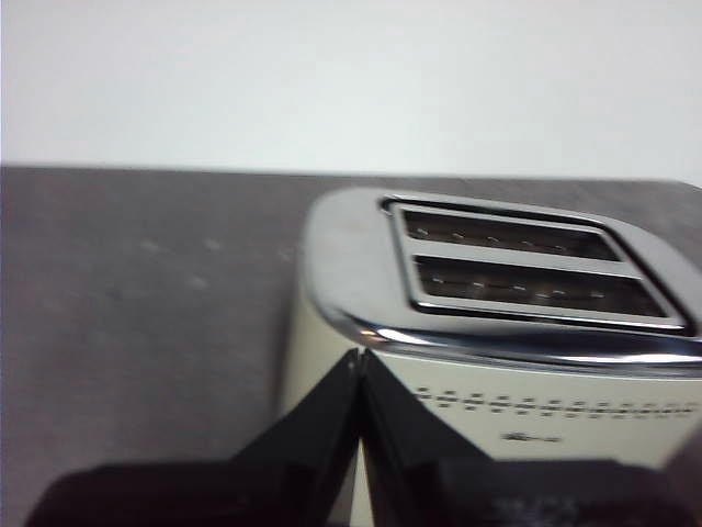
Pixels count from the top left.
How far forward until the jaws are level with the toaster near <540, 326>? 96 mm
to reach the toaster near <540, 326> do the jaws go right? yes
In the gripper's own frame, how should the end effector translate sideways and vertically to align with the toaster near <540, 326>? right 86 mm / down 39 mm
